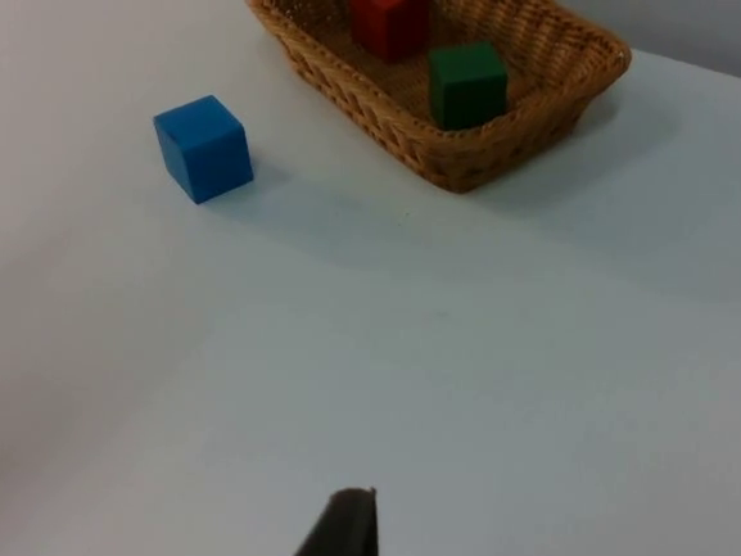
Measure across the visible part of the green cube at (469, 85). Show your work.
Physical span: about 6.2 cm
Endpoints: (429, 89), (507, 82)
Apparent span = sqrt((507 - 429)^2 + (89 - 82)^2) = 78 px
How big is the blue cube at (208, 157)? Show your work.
Physical span: about 6.8 cm
Endpoints: (188, 104), (222, 193)
Apparent span = sqrt((222 - 188)^2 + (193 - 104)^2) = 95 px
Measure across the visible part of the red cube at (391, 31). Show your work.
Physical span: about 6.7 cm
Endpoints: (352, 31), (428, 31)
Apparent span = 428 - 352 = 76 px
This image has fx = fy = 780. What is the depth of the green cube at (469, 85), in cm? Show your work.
Depth = focal length * physical span / apparent span = 780 * 6.2 / 78 = 62.0 cm
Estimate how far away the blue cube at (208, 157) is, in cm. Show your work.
Depth = focal length * physical span / apparent span = 780 * 6.8 / 95 = 55.8 cm
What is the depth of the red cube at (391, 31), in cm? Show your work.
Depth = focal length * physical span / apparent span = 780 * 6.7 / 76 = 68.8 cm
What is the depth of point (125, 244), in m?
0.56
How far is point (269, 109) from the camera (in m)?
0.66
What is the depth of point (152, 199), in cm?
58.7
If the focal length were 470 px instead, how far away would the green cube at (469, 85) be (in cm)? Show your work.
Depth = focal length * physical span / apparent span = 470 * 6.2 / 78 = 37.4 cm
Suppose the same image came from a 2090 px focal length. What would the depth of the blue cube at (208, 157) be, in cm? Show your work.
Depth = focal length * physical span / apparent span = 2090 * 6.8 / 95 = 149.6 cm
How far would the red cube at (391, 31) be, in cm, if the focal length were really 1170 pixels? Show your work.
Depth = focal length * physical span / apparent span = 1170 * 6.7 / 76 = 103.1 cm
